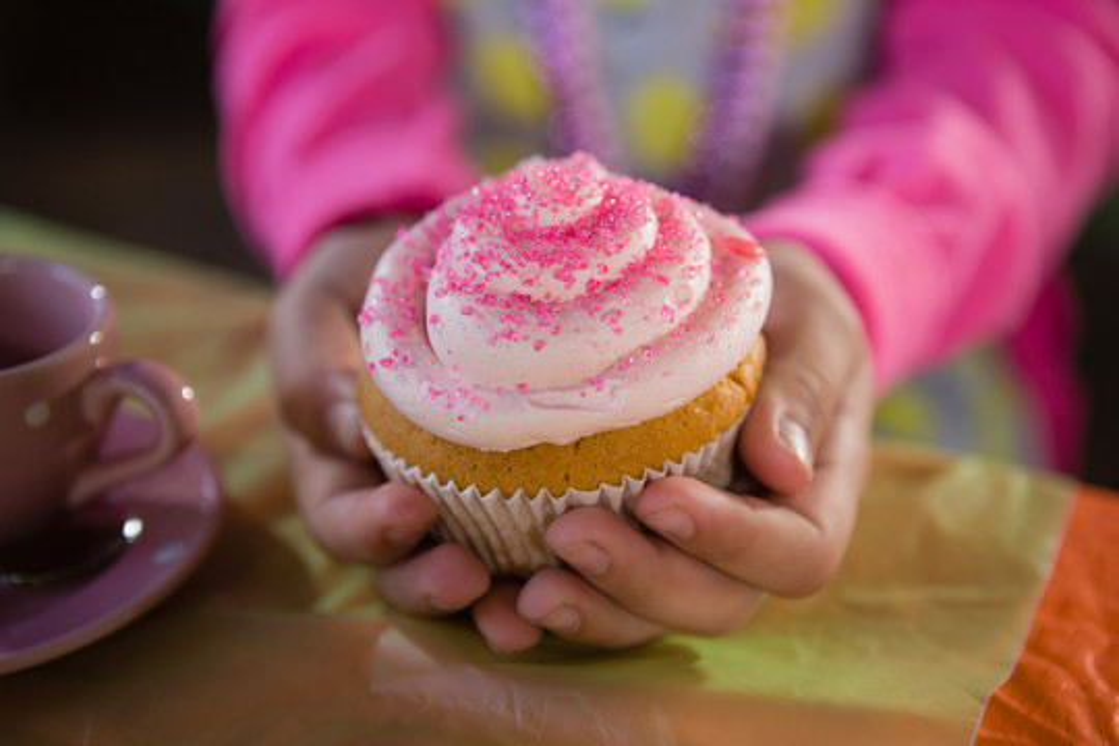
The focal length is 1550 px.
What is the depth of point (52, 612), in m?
0.286
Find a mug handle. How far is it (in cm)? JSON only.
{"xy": [154, 403], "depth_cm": 29.7}
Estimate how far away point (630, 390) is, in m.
0.263
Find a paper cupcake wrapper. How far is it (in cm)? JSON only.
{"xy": [533, 514], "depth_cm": 27.7}
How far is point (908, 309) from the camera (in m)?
0.368
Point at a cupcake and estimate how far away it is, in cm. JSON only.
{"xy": [558, 349], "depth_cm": 26.2}
